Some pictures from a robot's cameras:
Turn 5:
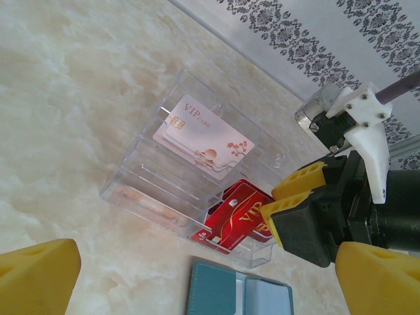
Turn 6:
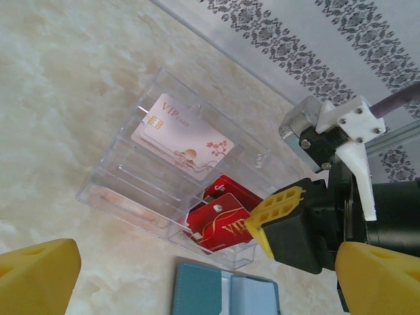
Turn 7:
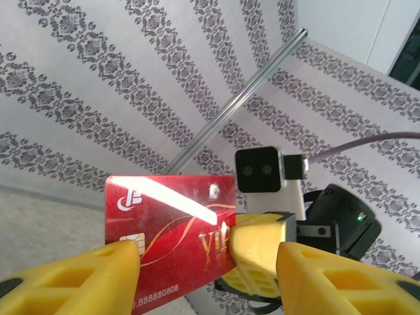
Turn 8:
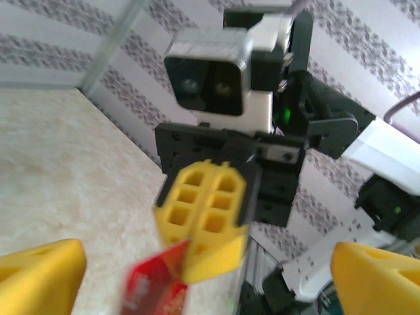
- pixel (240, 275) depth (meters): 0.654
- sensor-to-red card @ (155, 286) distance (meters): 0.107
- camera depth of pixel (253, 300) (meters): 0.566
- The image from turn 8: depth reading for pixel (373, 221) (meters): 0.394
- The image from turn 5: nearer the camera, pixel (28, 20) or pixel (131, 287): pixel (131, 287)
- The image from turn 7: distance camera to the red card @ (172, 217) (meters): 0.113
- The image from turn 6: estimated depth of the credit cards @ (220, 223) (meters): 0.242
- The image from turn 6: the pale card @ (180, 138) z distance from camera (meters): 0.246
